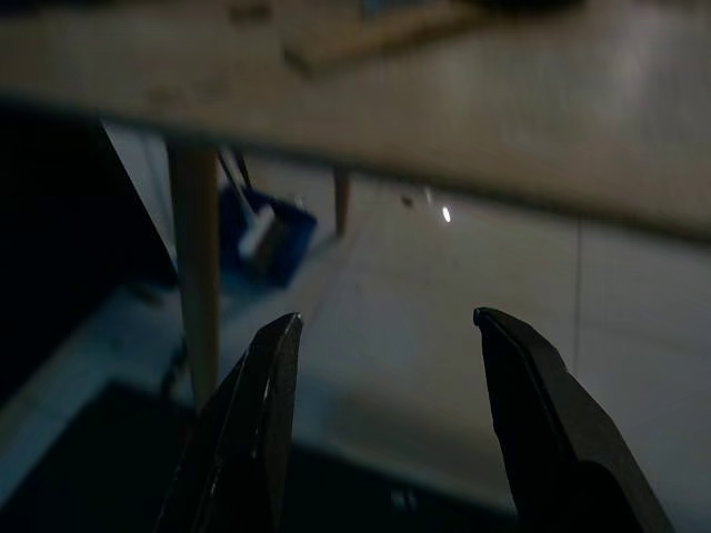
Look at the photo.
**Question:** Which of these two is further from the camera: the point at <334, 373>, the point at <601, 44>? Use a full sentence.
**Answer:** Comparing the point at <601, 44> and the point at <334, 373>, the more distant object is the point at <334, 373>.

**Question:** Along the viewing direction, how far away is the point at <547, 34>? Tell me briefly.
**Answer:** The depth at the point at <547, 34> is 291 millimetres.

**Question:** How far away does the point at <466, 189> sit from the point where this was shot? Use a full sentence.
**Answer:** The point at <466, 189> lies at roughly 188 millimetres from the camera.

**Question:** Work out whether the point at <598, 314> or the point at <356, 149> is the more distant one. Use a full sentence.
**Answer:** Comparing how far the point at <598, 314> and the point at <356, 149> are from the camera, the farther is the point at <598, 314>.

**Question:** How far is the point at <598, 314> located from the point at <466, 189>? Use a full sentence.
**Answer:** The distance separating the point at <598, 314> and the point at <466, 189> is roughly 945 millimetres.

